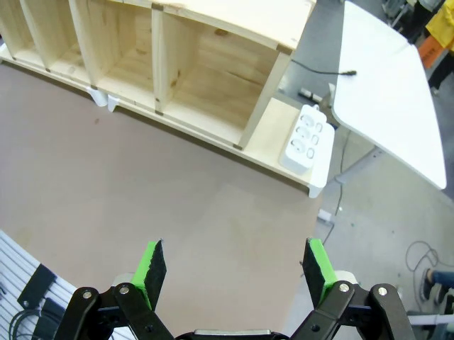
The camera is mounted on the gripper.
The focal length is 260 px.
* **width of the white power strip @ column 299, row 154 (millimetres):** 70
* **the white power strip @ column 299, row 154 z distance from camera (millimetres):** 539
